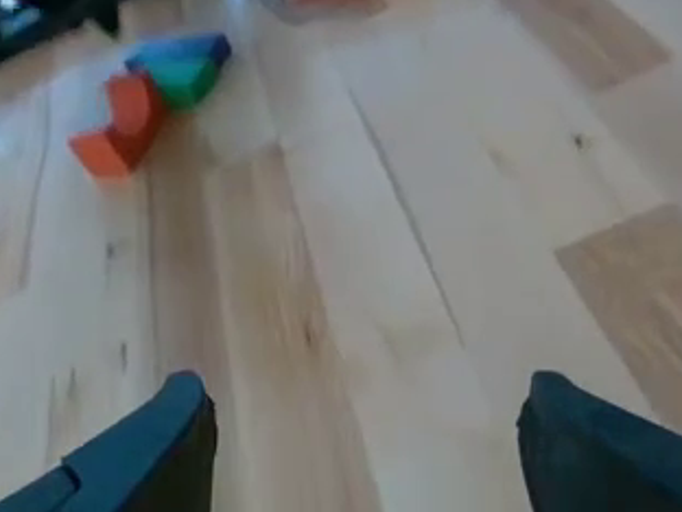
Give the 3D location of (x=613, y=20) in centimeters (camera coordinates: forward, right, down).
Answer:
(34.5, 12.7, -11.0)

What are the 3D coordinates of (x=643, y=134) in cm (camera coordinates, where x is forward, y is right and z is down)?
(29.0, 12.0, -4.8)

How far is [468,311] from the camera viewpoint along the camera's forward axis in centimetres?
26.1

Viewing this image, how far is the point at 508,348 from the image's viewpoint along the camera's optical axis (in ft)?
0.802

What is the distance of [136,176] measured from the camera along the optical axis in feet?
1.324

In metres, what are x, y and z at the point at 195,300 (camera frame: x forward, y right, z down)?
(0.315, -0.066, 0.020)

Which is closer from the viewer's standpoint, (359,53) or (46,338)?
(46,338)

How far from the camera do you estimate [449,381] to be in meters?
0.244

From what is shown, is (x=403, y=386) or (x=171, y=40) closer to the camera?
(x=403, y=386)

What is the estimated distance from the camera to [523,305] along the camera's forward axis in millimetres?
255

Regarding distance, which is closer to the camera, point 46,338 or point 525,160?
point 525,160

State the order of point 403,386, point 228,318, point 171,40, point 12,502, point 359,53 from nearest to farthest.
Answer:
point 12,502, point 403,386, point 228,318, point 359,53, point 171,40

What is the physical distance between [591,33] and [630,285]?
0.500 feet

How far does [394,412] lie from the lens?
0.243 meters

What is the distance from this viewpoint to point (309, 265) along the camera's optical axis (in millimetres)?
306

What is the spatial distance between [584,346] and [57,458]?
208 millimetres

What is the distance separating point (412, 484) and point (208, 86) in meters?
0.298

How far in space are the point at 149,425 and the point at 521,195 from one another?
0.764ft

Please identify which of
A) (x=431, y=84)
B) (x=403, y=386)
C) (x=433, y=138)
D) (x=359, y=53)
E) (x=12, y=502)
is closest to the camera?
(x=12, y=502)

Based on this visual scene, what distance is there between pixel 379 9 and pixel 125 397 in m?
0.273

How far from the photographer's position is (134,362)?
303 millimetres

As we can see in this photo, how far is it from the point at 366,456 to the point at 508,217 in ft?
0.366

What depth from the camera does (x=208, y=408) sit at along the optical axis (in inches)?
3.72
